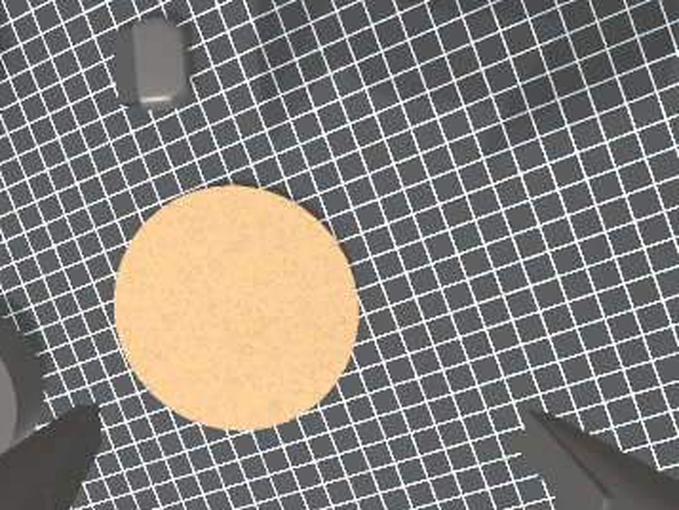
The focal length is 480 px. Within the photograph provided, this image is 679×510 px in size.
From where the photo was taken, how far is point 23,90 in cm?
18.1

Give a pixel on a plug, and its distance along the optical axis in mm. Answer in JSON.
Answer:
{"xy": [151, 63], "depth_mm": 171}

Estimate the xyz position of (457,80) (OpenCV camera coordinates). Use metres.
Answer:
(0.042, -0.065, 0.185)

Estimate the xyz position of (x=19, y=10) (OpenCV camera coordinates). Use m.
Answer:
(-0.132, -0.101, 0.177)

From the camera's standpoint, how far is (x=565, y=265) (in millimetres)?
195

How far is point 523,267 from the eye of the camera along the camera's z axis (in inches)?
7.66

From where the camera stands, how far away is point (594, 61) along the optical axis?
18.5 centimetres

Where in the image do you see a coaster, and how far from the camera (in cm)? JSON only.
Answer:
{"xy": [236, 307], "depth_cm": 19.1}

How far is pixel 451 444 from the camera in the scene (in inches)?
8.01

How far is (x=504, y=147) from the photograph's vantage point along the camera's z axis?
0.619ft

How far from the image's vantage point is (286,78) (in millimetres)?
183

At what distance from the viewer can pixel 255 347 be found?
0.193m
